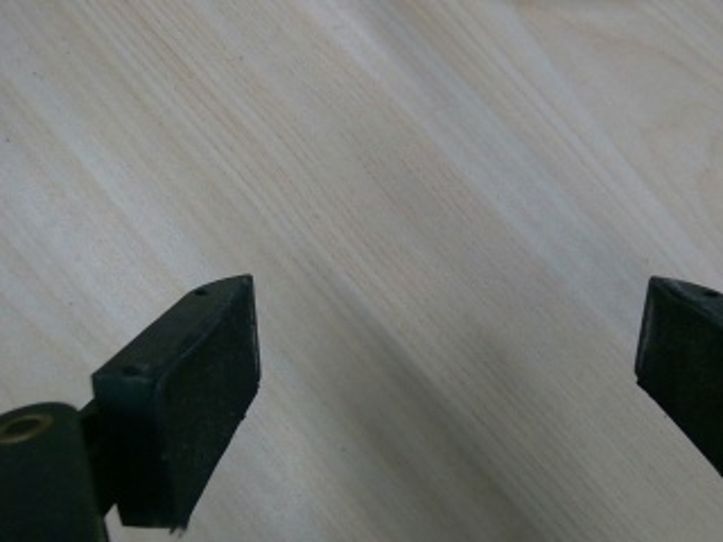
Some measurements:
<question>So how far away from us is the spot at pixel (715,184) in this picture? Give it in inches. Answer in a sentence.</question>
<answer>The z-distance from the camera to the spot at pixel (715,184) is 5.4 in.</answer>
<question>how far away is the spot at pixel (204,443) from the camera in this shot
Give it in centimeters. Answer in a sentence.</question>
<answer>The spot at pixel (204,443) sits 7.8 cm from the camera.</answer>
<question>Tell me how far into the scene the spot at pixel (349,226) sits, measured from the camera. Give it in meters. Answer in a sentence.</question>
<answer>The spot at pixel (349,226) lies at roughly 0.141 m from the camera.</answer>
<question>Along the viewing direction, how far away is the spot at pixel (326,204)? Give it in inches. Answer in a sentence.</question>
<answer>Seen from the camera, the spot at pixel (326,204) lies at a depth of 5.6 in.</answer>
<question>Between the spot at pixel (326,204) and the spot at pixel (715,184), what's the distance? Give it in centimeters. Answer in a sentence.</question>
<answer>The straight-line distance between the spot at pixel (326,204) and the spot at pixel (715,184) is 11.6 cm.</answer>
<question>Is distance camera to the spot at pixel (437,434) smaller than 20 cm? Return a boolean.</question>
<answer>true</answer>
